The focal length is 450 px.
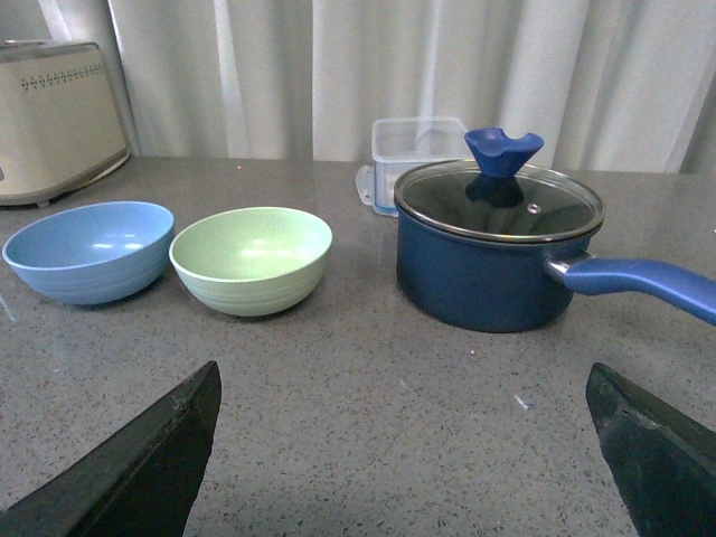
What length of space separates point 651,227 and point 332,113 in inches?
18.80

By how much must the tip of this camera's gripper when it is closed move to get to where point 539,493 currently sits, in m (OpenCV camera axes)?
(0.089, 0.095, 0.136)

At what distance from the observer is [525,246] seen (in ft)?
0.996

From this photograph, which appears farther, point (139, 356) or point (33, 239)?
point (33, 239)

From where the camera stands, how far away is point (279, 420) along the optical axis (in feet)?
0.919

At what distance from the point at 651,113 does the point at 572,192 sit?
0.433 m

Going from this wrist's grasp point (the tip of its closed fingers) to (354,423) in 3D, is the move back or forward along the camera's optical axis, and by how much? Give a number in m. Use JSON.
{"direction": "forward", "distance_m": 0.178}

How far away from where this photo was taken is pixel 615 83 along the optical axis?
0.661 meters

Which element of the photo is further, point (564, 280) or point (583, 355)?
point (583, 355)

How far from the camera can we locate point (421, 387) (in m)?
0.304

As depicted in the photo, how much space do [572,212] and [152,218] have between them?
1.246 ft

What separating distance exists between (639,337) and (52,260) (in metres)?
0.509

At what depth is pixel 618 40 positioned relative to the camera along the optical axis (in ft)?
2.085

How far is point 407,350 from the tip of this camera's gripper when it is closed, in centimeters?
24.1

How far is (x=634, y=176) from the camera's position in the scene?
0.685 meters

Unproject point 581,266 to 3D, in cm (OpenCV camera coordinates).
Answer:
(14.9, -0.5, 29.6)

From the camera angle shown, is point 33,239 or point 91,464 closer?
point 91,464

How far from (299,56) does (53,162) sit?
1.246 ft

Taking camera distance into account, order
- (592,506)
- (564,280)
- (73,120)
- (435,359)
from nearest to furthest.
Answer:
(592,506) → (564,280) → (435,359) → (73,120)

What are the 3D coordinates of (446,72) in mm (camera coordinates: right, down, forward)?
(130, -296, 651)

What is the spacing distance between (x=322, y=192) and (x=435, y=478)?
450mm

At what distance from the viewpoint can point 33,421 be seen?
0.280 metres

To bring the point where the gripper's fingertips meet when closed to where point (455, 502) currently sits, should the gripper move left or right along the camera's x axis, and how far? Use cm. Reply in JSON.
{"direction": "right", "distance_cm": 4.3}

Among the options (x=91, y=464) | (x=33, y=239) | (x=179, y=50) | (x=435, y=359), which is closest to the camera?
(x=91, y=464)

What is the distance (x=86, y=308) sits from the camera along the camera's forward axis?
387 millimetres

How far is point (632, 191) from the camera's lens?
2.068 feet

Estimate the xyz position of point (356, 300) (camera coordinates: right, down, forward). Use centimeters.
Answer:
(-0.2, 2.3, 39.5)
